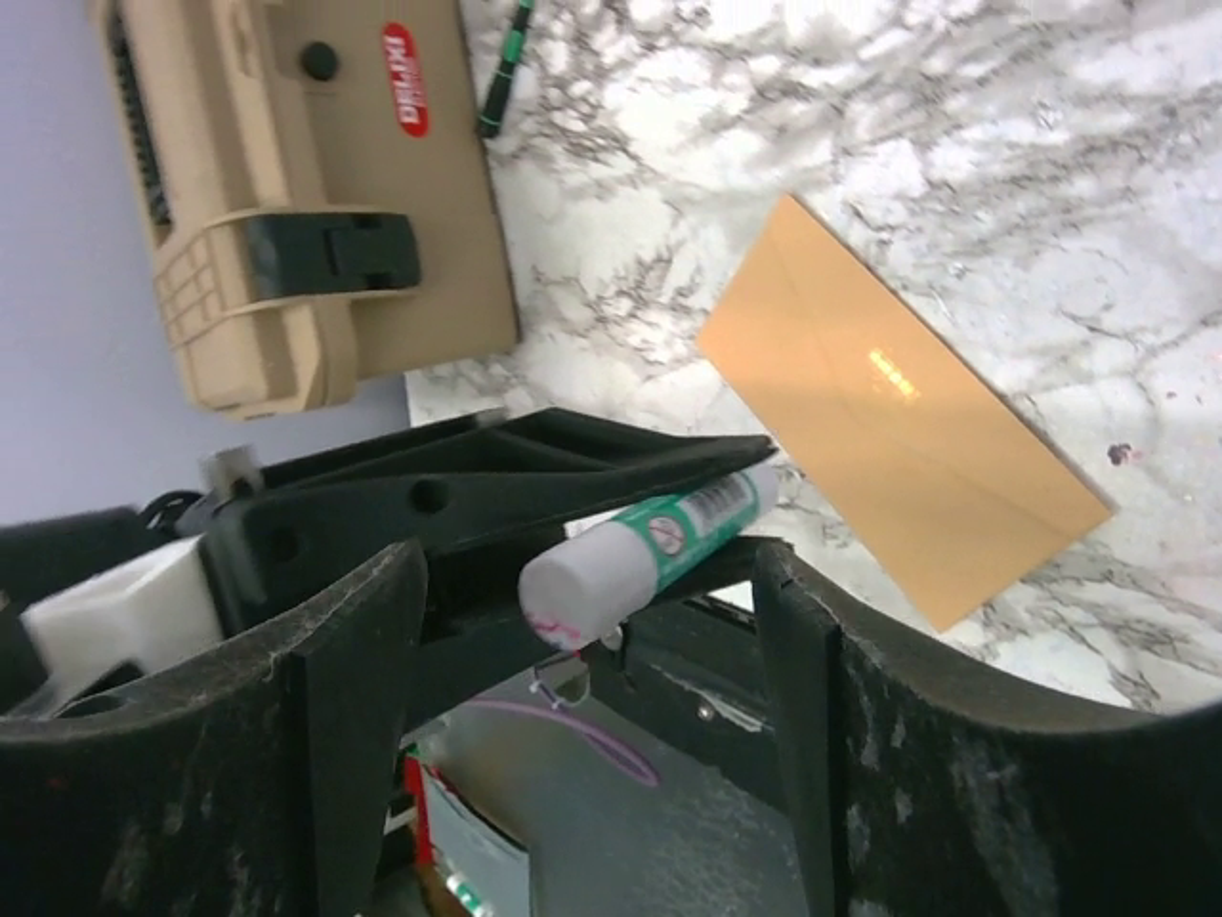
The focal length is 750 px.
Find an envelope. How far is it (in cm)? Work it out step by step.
Position in the image: (961, 501)
Opposite edges: (740, 269), (1026, 572)
Span in pixels = √((1026 - 740)² + (572 - 269)²) = 417 px
Real span ≈ 21.8 cm
Depth = focal length × real span / span in pixels = 750 × 21.8 / 417 = 39.2 cm
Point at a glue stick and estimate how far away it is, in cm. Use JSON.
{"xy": [579, 591], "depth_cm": 14.3}
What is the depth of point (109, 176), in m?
0.63
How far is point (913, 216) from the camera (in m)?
0.35
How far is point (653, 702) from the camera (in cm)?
58.2
